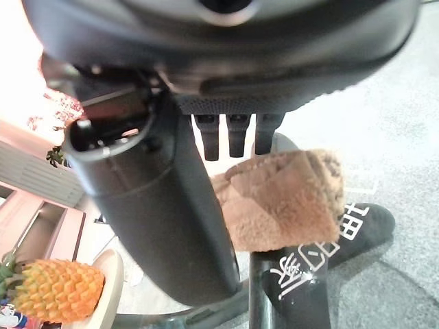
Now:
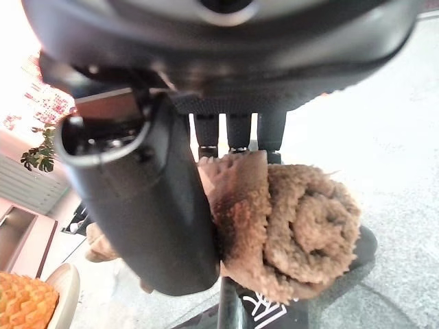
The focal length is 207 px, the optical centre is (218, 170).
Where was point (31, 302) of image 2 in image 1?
[84, 283]
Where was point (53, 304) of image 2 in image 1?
[101, 284]
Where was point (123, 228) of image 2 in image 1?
moved
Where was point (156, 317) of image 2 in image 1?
hidden
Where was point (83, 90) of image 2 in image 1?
on the gripper
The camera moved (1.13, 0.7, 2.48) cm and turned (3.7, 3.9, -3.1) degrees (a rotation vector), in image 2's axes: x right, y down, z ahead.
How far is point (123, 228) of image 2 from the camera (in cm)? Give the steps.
Same point in image 1: it moved, so can't triangulate
Estimated depth ≈ 6.1 cm
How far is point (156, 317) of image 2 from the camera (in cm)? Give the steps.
Same point in image 1: hidden, so can't triangulate
Estimated depth ≈ 25.6 cm
